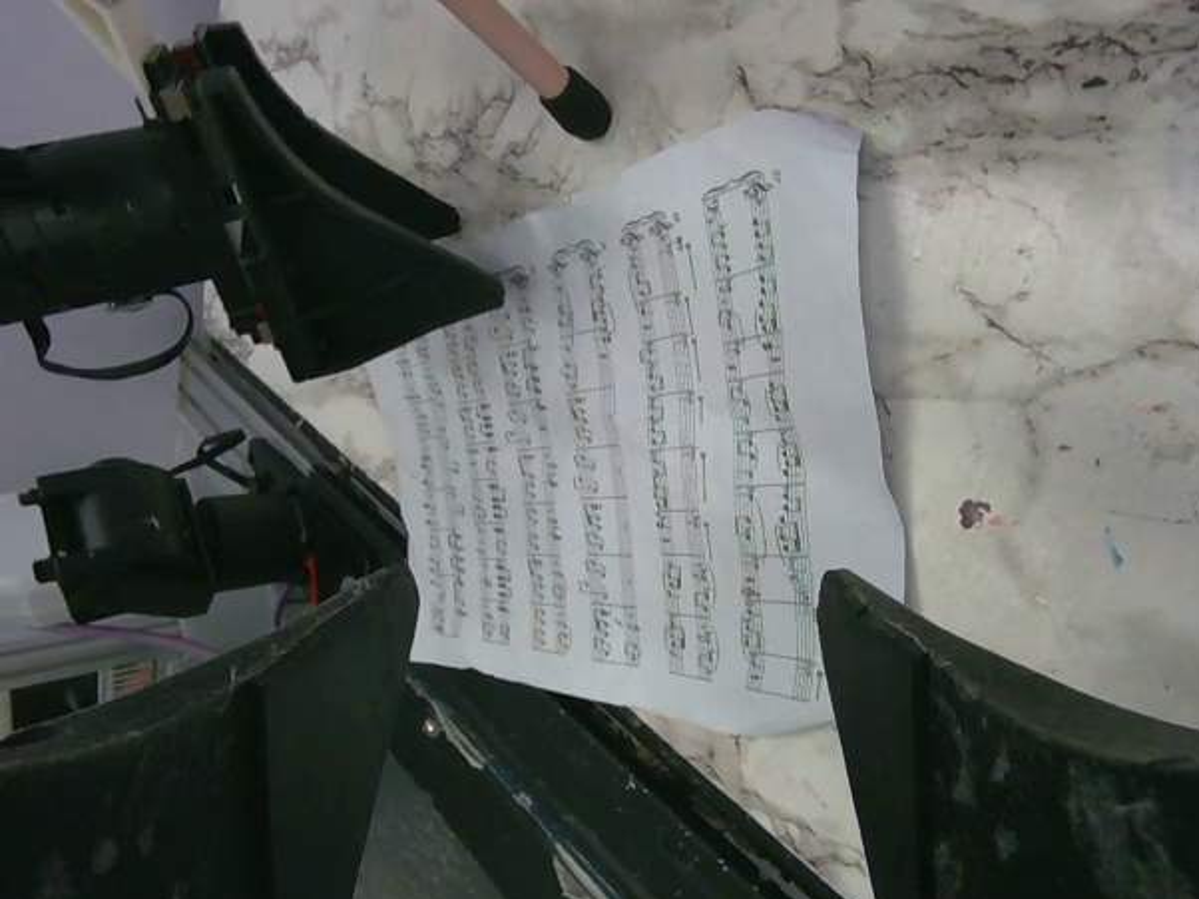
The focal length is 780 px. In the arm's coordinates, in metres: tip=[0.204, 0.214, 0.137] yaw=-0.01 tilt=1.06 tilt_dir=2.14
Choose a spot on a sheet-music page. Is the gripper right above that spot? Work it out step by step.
Sheet-music page: pixel (640, 449)
Where the gripper would land: (906, 531)
Gap right in the image ≈ -0.111 m
Gap up in the image ≈ 0.026 m
Image right, in the arm's axes = (cos(yaw), sin(yaw)) = (cos(-0.01), sin(-0.01)) = (1.000, -0.010)
Image up, in the arm's axes = (-sin(yaw), cos(yaw)) = (0.010, 1.000)
Move = gap right × image right + gap up × image up = -0.111 × (1.000, -0.010) + 0.026 × (0.010, 1.000) = (-0.111, 0.027) m
Goal = tip + move = (0.204, 0.214) + (-0.111, 0.027) = (0.093, 0.241) m
Distance to move = √((-0.111)² + 0.027²) = 0.114 m
Lined up (within 0.02 m)? 0.114 ≥ 0.02, so no
